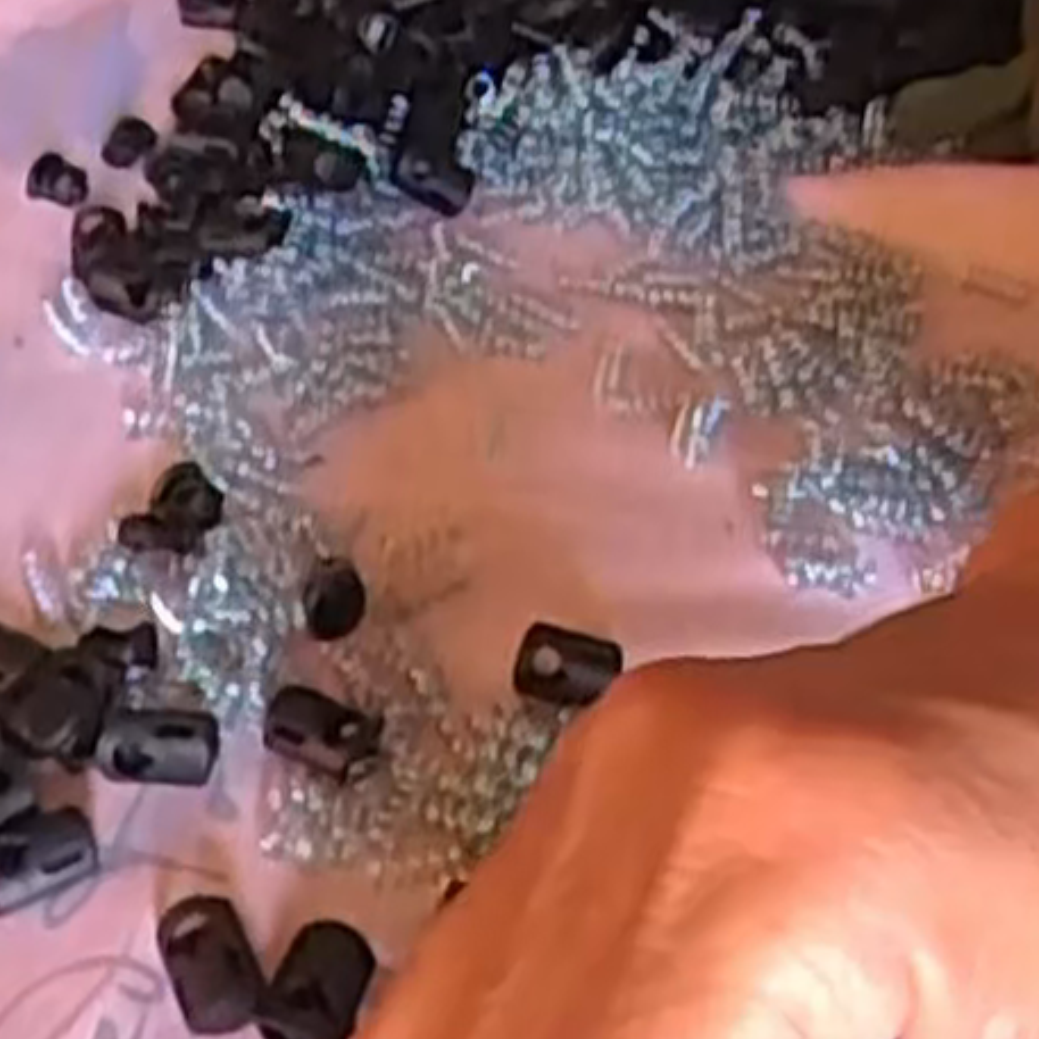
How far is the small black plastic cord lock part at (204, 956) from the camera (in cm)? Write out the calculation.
Edges: (186, 896), (235, 1032)
Real size ≈ 2.3 cm
Apparent size = sqrt((235 - 186)^2 + (1032 - 896)^2) = 145 px
Focal length ≈ 1790 px
Depth = focal length * real size / apparent size = 1790 * 2.3 / 145 = 28.4 cm
